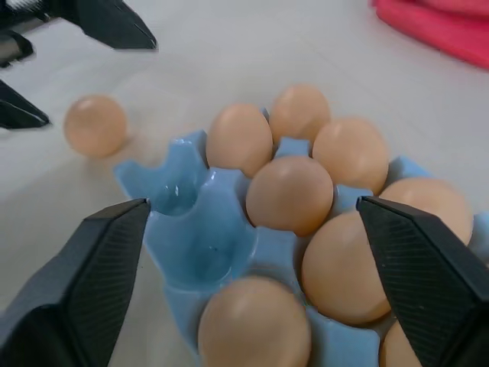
For a 3 cm opening, is the loose egg narrow enough?
Options: Yes | No
No
